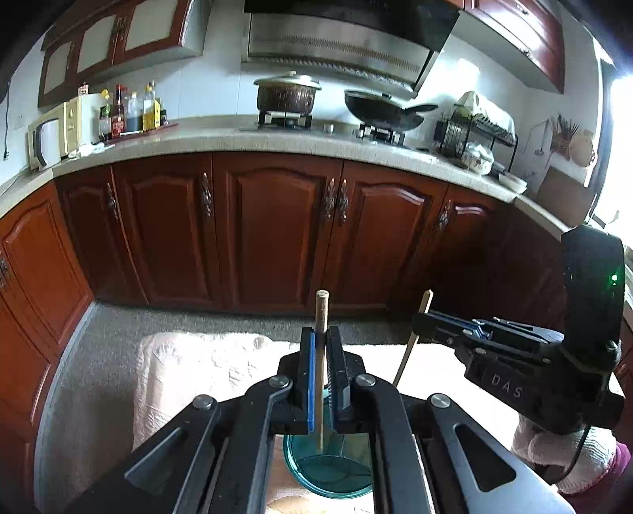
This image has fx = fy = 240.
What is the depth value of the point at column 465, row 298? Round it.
109 centimetres.
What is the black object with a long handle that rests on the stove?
A frying pan.
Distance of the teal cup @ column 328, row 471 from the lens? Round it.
20 centimetres.
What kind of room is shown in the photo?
The photo shows a kitchen.
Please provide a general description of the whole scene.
A robotic gripper reaches forward in a kitchen lined with reddish-brown wooden cabinets, with a wooden stick and a teal container near its jaws. Cookware, bottles and a dish rack stand along the counter behind it. Part of a person wearing a light-coloured glove is visible at the lower right, beside a black device.
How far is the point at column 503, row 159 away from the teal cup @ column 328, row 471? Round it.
168 centimetres.
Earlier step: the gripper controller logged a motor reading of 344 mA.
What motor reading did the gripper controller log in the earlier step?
The gripper controller logged a motor reading of 344 mA.
